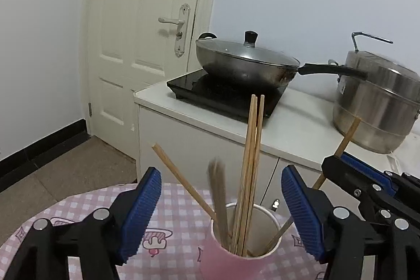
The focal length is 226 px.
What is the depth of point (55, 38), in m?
1.11
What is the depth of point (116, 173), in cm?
129.6
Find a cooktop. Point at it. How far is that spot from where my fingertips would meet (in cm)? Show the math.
Where the fingertips would meet: pixel (221, 170), depth ≈ 13.1 cm
Cooktop: pixel (190, 86), depth ≈ 58.4 cm
Forward = object depth - fingertip depth = 58.4 - 13.1 = 45.3 cm
Right of the fingertips ≈ -7.9 cm
Down from the fingertips ≈ -10.2 cm
Distance = sqrt(forward^2 + right^2 + down^2) = sqrt(45.3^2 + (-7.9)^2 + (-10.2)^2) = 47.1 cm
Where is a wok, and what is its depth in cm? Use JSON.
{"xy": [245, 63], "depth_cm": 53.8}
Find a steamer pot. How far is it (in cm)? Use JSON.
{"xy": [380, 103], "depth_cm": 46.0}
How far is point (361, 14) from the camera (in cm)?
67.8
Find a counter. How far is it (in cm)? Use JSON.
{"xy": [299, 131], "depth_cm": 54.7}
